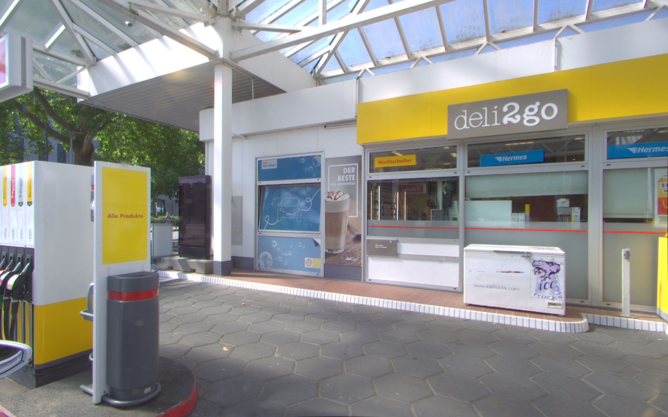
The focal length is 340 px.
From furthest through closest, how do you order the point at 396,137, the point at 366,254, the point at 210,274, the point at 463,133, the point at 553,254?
the point at 210,274 > the point at 366,254 > the point at 396,137 > the point at 463,133 > the point at 553,254

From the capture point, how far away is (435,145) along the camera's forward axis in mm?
6604

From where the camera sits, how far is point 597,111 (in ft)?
16.9

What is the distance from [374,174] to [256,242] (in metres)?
3.39

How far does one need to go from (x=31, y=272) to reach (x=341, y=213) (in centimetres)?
541

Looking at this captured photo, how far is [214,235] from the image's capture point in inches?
371

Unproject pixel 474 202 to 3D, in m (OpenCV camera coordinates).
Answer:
(2.59, -0.22, 6.32)

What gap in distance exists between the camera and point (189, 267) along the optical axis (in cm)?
842

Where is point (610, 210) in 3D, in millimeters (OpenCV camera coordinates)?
(4350, -68, 5389)

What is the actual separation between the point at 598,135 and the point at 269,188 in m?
6.73

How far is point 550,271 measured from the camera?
4.93 metres

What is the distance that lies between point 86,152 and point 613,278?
23.9 meters

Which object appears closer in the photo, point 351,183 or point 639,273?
point 639,273

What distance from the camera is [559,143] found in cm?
676

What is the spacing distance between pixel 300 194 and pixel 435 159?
3618 millimetres

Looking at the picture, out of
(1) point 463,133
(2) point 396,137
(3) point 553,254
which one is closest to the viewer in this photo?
(3) point 553,254

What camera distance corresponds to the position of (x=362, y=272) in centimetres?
729

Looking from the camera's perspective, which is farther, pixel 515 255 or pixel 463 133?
pixel 463 133

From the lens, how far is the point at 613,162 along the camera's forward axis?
532 cm

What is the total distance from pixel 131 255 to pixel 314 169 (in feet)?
17.9

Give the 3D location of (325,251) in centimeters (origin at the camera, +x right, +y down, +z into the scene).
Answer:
(-21, 79, 774)

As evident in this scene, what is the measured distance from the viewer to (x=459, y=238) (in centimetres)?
642

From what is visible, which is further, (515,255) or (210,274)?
(210,274)
